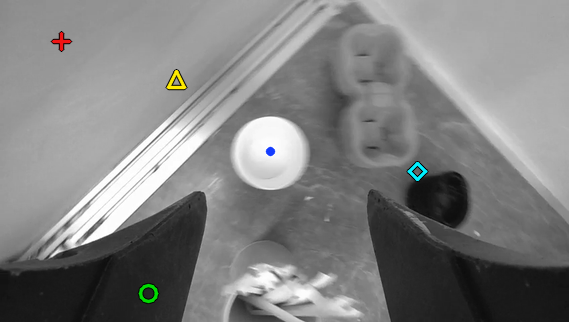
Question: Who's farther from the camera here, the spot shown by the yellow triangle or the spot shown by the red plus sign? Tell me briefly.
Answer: The spot shown by the yellow triangle, I'd say.

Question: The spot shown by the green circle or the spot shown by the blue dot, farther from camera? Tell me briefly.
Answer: The spot shown by the blue dot, it's more distant.

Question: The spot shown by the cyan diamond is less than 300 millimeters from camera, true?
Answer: No.

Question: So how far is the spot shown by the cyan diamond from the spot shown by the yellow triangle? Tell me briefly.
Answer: approx 428 millimeters

